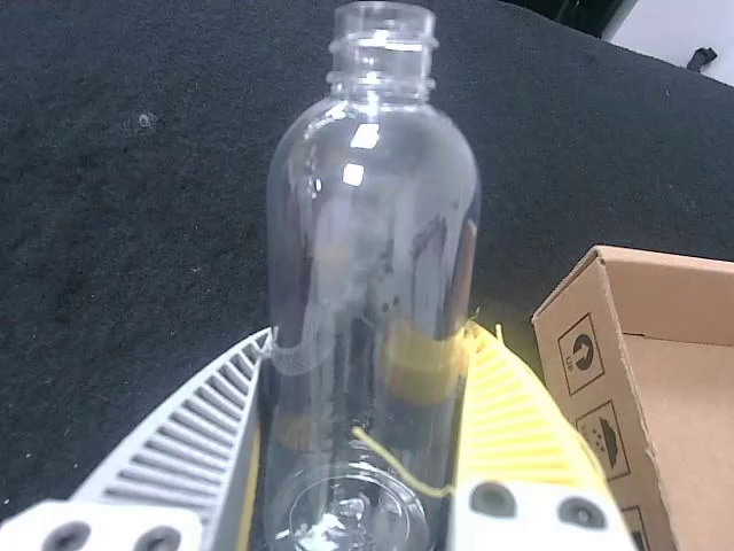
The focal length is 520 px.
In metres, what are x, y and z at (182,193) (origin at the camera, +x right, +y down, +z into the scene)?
(-0.082, -0.036, 0.247)

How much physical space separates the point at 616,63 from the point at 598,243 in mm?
181

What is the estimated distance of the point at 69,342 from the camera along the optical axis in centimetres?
19.6

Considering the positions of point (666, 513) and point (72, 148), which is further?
point (72, 148)

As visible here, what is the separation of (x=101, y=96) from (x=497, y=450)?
0.268m

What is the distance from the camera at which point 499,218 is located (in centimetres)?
27.5

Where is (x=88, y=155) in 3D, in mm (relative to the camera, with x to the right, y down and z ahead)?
(-127, -55, 249)

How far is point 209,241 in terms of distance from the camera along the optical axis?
0.234 metres

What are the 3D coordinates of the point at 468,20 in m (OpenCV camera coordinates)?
(0.083, -0.183, 0.382)

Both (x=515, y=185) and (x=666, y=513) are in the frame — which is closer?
(x=666, y=513)

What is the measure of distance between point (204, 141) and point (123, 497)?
21.6 cm

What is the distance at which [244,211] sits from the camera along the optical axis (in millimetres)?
248

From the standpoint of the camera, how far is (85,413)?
0.596ft

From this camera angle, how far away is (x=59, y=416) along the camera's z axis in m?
0.180

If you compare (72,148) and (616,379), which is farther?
(72,148)

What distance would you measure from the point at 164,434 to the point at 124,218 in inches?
6.45

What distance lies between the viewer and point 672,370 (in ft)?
0.760

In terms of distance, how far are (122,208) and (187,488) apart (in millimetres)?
181

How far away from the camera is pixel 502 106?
0.330m

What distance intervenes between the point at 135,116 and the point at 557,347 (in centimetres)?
23.1

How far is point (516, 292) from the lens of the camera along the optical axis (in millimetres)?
247

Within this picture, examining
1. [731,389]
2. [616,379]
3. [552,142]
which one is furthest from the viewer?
[552,142]

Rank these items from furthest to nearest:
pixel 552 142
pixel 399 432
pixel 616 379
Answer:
pixel 552 142 > pixel 616 379 > pixel 399 432
